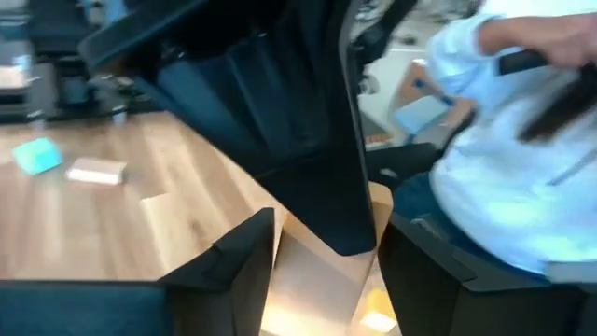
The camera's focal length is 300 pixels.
**Question:** Quick one: fingertip distance to the teal block at column 38, row 157 in millimetres? Tell me briefly.
**Answer:** The teal block at column 38, row 157 lies roughly 444 millimeters from the fingertips.

